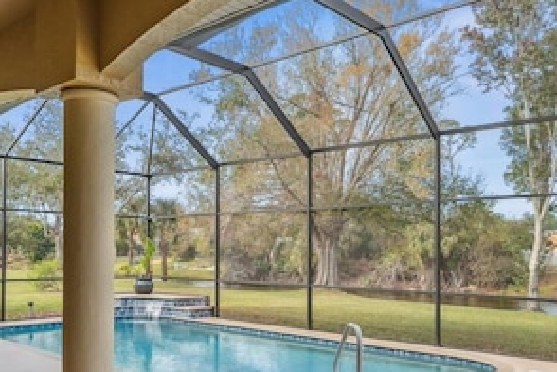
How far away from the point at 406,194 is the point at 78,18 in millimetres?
7811

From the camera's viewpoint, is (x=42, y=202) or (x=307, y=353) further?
(x=42, y=202)

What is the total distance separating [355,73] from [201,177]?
409 centimetres

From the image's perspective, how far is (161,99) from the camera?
1127cm

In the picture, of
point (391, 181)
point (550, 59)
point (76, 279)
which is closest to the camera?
point (76, 279)

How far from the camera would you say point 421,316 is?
11.2 metres

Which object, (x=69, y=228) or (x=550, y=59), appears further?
(x=550, y=59)

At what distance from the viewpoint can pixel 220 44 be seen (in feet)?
27.6

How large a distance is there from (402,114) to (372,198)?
5.54ft

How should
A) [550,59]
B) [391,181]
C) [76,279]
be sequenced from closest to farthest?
[76,279], [550,59], [391,181]

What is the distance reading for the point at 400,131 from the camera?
34.6ft

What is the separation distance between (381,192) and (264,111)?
2.76 metres

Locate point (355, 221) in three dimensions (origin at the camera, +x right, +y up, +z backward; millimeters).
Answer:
(1509, -740, -11588)

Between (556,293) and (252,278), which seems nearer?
(556,293)

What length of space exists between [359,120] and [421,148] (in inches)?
49.2

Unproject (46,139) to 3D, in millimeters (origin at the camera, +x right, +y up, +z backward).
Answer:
(-4854, 941, -11814)

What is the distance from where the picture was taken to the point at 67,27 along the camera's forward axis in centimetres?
412

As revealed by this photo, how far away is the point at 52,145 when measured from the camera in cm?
1195

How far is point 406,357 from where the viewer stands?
8491mm

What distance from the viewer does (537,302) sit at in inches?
341

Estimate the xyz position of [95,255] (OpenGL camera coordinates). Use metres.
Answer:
(-1.35, -0.52, -4.11)

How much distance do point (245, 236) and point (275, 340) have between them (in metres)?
2.72

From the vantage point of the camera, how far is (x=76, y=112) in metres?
4.20
